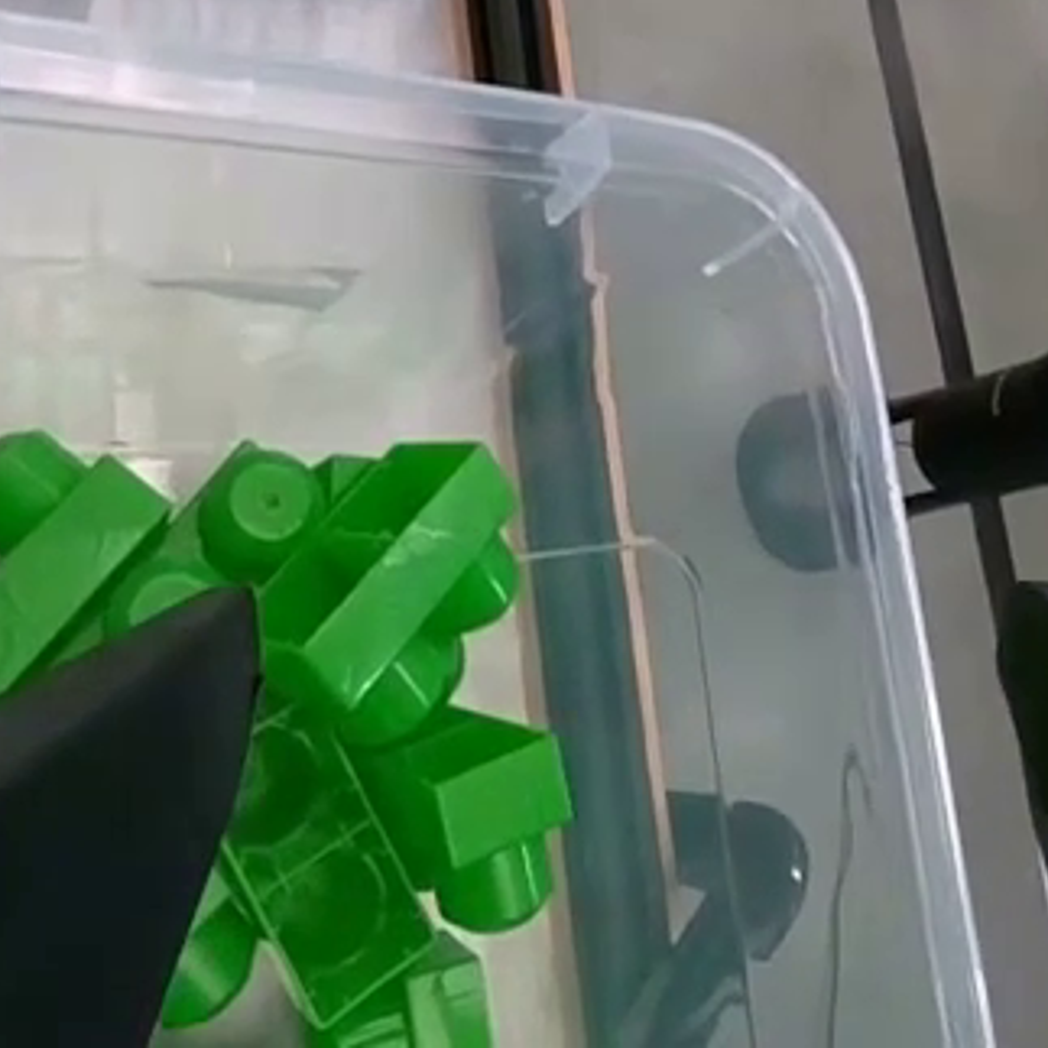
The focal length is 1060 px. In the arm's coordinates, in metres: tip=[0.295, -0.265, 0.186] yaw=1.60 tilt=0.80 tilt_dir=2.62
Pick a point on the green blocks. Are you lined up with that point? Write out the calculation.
Green blocks: pixel (303, 695)
Where the gripper would land if lowered vertically: (304, 715)
Gap right in the picture ~ 0.000 m
Gap up in the picture ~ 0.004 m
Picture right, in the arm's axes = (cos(yaw), sin(yaw)) = (cos(1.60), sin(1.60)) = (-0.029, 1.000)
Picture up, in the arm's axes = (-sin(yaw), cos(yaw)) = (-1.000, -0.029)
Move = gap right * picture right + gap up * picture up = 0.000 * (-0.029, 1.000) + 0.004 * (-1.000, -0.029) = (-0.004, 0.000) m
Target = tip + move = (0.295, -0.265) + (-0.004, 0.000) = (0.291, -0.265) m
Length of the move = sqrt((-0.004)**2 + 0.000**2) = 0.004 m
Lined up (within 0.02 m)? 0.004 < 0.02, so yes
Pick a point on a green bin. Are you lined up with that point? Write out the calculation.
Green bin: pixel (851, 368)
Where the gripper would land if lowered vertically: (304, 715)
Gap right in the picture ~ 0.070 m
Gap up in the picture ~ 0.057 m
Picture right, in the arm's axes = (cos(yaw), sin(yaw)) = (cos(1.60), sin(1.60)) = (-0.029, 1.000)
Picture up, in the arm's axes = (-sin(yaw), cos(yaw)) = (-1.000, -0.029)
Move = gap right * picture right + gap up * picture up = 0.070 * (-0.029, 1.000) + 0.057 * (-1.000, -0.029) = (-0.059, 0.068) m
Target = tip + move = (0.295, -0.265) + (-0.059, 0.068) = (0.236, -0.197) m
Length of the move = sqrt((-0.059)**2 + 0.068**2) = 0.090 m
Lined up (within 0.02 m)? 0.090 >= 0.02, so no
